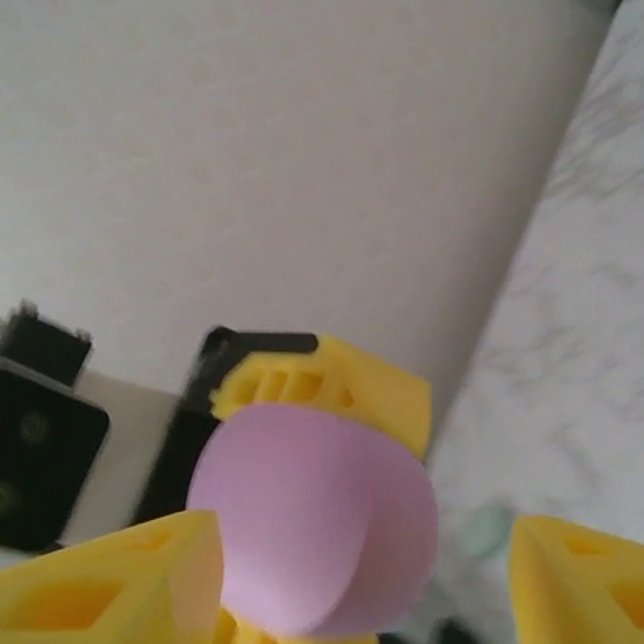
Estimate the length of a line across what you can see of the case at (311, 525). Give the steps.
True size: about 4.0 cm
Edges: (304, 636), (320, 409)
Apparent size = sqrt((320 - 304)^2 + (636 - 409)^2) = 228 px
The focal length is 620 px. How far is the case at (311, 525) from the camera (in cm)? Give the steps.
Distance from the camera = focal length * true size / apparent size = 620 * 4.0 / 228 = 10.9 cm
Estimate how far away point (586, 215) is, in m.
0.666
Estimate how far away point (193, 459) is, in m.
0.185
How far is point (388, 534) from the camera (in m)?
0.106
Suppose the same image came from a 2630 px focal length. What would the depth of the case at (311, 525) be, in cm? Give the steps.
Distance from the camera = focal length * true size / apparent size = 2630 * 4.0 / 228 = 46.1 cm
